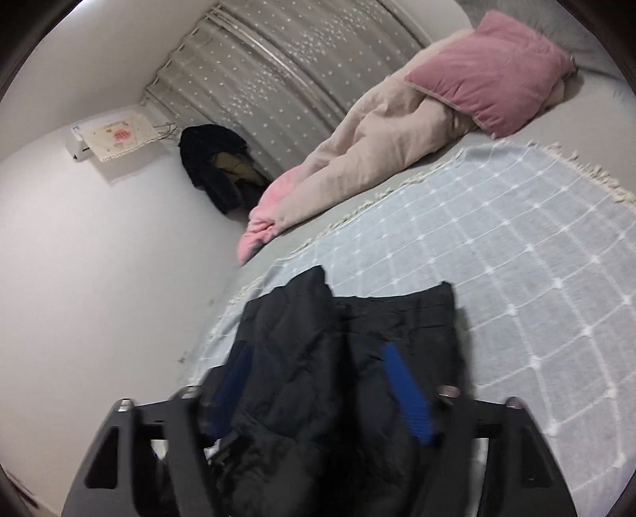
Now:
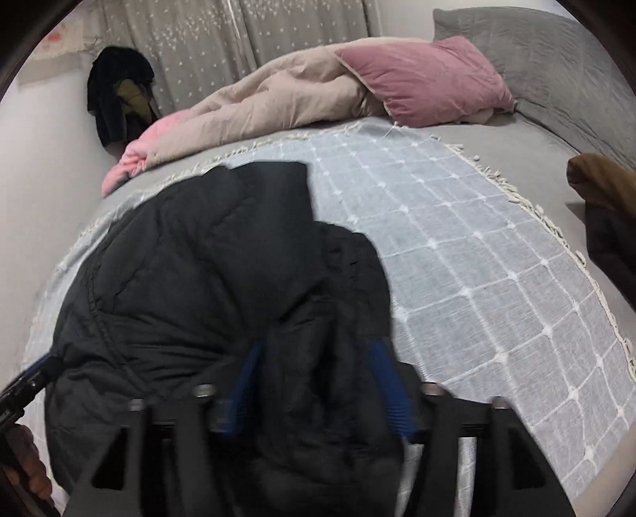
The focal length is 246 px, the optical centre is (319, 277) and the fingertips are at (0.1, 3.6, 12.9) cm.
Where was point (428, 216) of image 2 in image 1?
[551, 250]
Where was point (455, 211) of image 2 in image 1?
[572, 235]
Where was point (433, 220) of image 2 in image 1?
[555, 254]
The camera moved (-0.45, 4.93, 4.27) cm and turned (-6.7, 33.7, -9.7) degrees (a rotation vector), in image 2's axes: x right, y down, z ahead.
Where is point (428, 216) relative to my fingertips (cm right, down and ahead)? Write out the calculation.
Match in image 1: (551, 250)
Lens distortion: too large to triangulate
Estimated depth: about 27.7 cm
Right of the camera: about 13.6 cm
Down from the camera: about -7.7 cm
Offset = (right, down, depth) - fingertips = (13.6, -7.7, 27.7) - (0.1, 3.6, 12.9) = (13.5, -11.3, 14.8) cm
Between the fingers? no
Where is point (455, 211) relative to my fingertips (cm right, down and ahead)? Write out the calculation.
Match in image 1: (572, 235)
Lens distortion: too large to triangulate
Estimated depth: about 28.1 cm
Right of the camera: about 18.0 cm
Down from the camera: about -8.8 cm
Offset = (right, down, depth) - fingertips = (18.0, -8.8, 28.1) - (0.1, 3.6, 12.9) = (17.9, -12.4, 15.2) cm
Between the fingers? no
